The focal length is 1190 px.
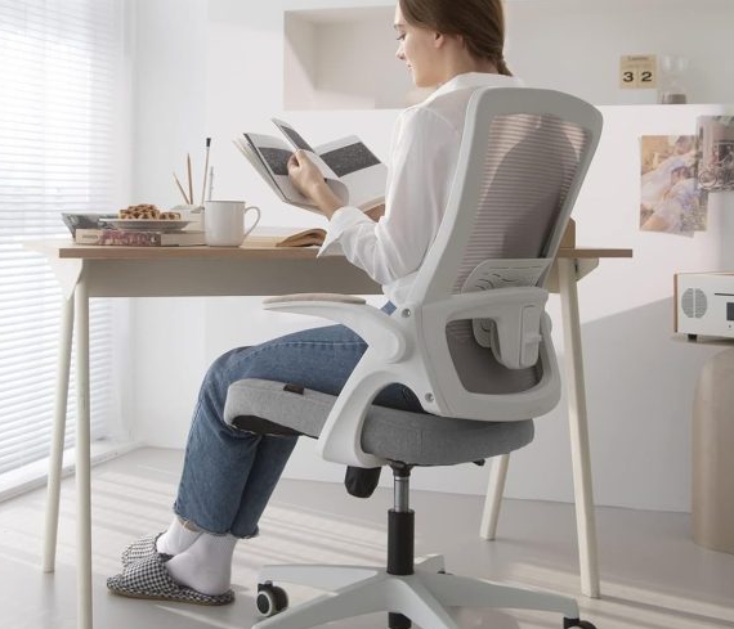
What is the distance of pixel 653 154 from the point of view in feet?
11.4

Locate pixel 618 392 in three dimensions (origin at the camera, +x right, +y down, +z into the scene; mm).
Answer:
(754, 235, 3553)

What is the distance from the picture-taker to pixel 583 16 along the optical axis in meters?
3.81

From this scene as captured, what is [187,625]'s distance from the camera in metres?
2.41

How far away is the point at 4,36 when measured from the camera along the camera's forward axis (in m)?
3.58

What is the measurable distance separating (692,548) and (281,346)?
1.48 meters

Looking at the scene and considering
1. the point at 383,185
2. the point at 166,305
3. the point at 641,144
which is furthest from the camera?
the point at 166,305

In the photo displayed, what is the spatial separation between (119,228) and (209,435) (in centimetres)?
43

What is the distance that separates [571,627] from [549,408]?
0.48 metres

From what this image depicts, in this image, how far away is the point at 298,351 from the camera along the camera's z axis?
2.11 m

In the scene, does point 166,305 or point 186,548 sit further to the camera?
point 166,305

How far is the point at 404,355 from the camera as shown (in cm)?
190

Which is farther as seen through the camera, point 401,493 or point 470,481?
point 470,481

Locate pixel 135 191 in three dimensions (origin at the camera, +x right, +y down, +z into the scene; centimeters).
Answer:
(-84, -45, 433)

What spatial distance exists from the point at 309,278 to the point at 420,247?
66 cm

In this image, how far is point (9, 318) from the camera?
3681 mm

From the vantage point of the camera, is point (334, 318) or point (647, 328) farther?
point (647, 328)

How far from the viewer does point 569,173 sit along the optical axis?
203 centimetres

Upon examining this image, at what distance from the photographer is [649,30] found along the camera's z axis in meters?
3.76

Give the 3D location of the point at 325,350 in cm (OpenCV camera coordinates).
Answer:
(-7, 6, 209)

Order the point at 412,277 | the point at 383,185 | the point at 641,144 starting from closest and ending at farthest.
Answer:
the point at 412,277, the point at 383,185, the point at 641,144

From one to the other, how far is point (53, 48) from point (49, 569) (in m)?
1.84

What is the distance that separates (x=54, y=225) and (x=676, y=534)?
2.19m
